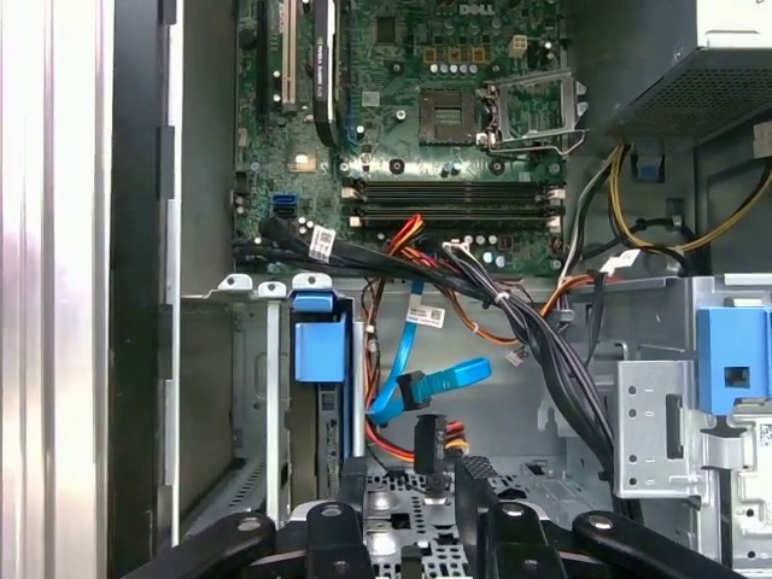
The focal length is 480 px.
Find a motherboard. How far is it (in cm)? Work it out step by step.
Position in the image: (384, 111)
Edge pixels: (238, 130), (576, 139)
Span in the image = √((576 − 238)² + (139 − 130)²) = 338 px
Physical span ≈ 24.4 cm
Depth = focal length × physical span / span in the image = 480 × 24.4 / 338 = 34.7 cm
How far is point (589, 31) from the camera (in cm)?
32.9
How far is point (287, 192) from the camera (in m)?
0.355
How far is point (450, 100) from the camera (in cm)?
35.7
